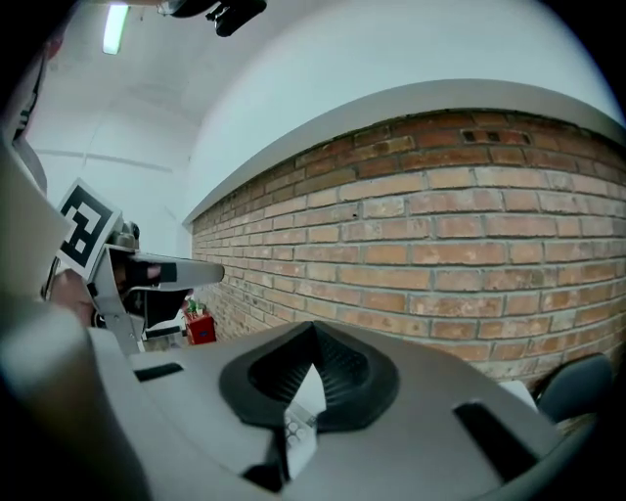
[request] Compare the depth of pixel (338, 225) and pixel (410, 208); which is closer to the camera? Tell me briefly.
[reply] Looks like pixel (410, 208).
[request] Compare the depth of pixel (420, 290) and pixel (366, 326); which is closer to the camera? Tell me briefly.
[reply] Looks like pixel (420, 290).
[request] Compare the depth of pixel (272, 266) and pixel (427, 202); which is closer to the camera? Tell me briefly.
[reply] Looks like pixel (427, 202).
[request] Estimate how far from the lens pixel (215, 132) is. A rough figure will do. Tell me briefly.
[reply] Around 79 centimeters.
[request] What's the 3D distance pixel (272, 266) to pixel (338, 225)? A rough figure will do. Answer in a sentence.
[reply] It comes to 32 centimeters.
